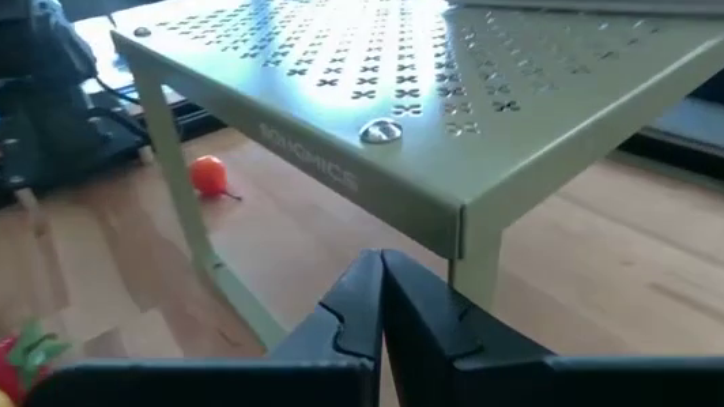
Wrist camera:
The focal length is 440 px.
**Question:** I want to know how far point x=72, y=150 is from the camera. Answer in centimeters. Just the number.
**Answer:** 40

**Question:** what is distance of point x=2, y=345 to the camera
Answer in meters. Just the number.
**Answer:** 0.22

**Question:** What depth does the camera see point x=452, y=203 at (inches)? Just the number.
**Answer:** 3

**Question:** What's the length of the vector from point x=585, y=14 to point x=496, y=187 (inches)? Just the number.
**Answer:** 5

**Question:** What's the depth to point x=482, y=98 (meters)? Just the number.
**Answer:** 0.11

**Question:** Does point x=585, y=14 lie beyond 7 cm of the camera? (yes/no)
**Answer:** yes

